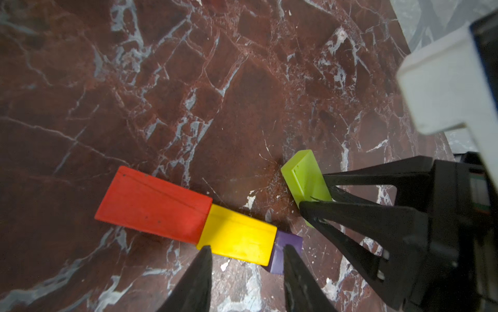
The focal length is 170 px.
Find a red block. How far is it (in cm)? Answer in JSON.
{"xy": [144, 204], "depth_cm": 10.5}
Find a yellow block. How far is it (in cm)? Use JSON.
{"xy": [239, 237], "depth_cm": 12.9}
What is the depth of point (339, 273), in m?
0.189
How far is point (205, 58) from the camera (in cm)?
14.7
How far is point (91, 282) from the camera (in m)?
0.102
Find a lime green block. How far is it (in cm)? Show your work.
Position in the image: (301, 172)
Opposite edges: (288, 187), (321, 173)
Size in pixels = sqrt((321 - 288)**2 + (187 - 173)**2) = 36 px
Physical size ~ 3.3 cm
Depth = focal length * physical size / size in pixels = 170 * 3.3 / 36 = 15.6 cm
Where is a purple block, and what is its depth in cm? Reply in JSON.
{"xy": [284, 238], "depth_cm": 14.5}
